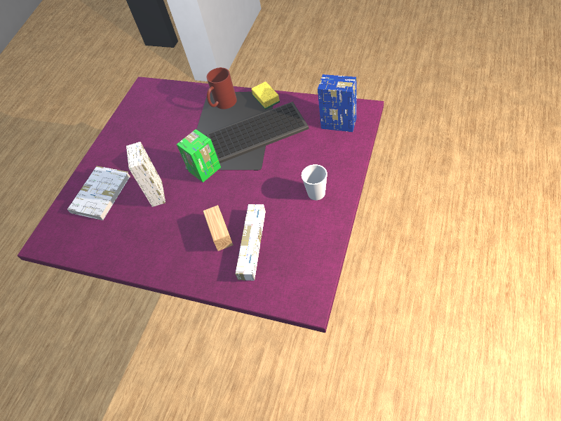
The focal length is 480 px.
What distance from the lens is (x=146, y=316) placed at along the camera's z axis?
2.078m

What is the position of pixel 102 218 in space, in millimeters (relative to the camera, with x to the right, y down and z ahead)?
(-518, 23, 1383)

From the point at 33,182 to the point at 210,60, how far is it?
3.982ft

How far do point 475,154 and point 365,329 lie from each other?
1.063 metres

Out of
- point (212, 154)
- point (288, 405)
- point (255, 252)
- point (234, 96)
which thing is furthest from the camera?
point (288, 405)

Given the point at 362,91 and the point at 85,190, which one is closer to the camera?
the point at 85,190

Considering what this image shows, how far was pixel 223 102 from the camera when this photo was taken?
1.566 meters

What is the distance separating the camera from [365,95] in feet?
8.809

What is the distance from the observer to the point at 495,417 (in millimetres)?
1668

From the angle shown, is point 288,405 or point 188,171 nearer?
point 188,171

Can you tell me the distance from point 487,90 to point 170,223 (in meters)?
2.013

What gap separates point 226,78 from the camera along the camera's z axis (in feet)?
4.939

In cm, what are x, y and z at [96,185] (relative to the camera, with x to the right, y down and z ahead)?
(-55.7, -7.5, 144.3)

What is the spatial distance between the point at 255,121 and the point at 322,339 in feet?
3.039

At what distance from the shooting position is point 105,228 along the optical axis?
1.368 meters

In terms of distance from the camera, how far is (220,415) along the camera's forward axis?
5.901 feet

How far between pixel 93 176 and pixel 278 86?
5.266ft

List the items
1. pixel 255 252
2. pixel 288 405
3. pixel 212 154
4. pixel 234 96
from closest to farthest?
pixel 255 252, pixel 212 154, pixel 234 96, pixel 288 405

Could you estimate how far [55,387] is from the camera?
6.393ft

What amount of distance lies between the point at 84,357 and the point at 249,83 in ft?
5.765

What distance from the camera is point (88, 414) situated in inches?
73.53

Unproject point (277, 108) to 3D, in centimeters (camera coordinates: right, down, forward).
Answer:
(-1.0, -32.8, 153.1)
